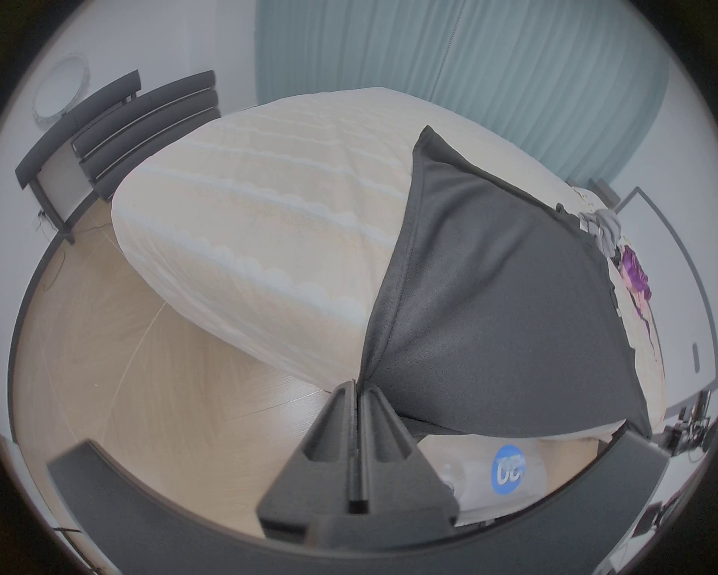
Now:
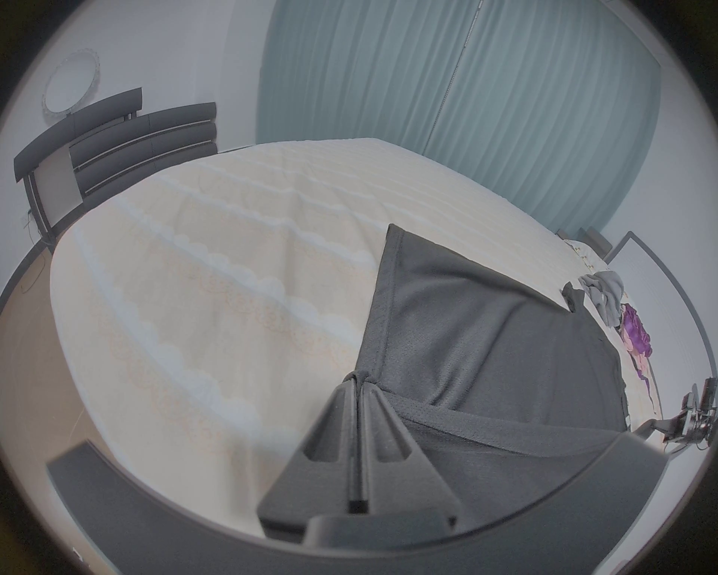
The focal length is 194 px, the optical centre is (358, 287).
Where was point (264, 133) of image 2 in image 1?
[266, 94]
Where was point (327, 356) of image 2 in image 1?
[387, 200]
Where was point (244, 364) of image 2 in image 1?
[341, 200]
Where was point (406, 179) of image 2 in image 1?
[417, 120]
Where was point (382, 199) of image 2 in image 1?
[401, 133]
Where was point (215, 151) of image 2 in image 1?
[219, 115]
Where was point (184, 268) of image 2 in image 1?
[279, 165]
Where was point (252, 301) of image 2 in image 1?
[335, 176]
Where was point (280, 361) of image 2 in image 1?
[361, 199]
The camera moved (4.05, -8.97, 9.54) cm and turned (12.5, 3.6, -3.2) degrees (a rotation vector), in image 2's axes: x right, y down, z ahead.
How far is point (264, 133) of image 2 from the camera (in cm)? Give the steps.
Match in image 1: (266, 94)
Lens distortion: too large to triangulate
Depth ~ 155.8 cm
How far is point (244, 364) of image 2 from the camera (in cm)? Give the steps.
Match in image 1: (341, 200)
Lens distortion: too large to triangulate
Depth ~ 9.7 cm
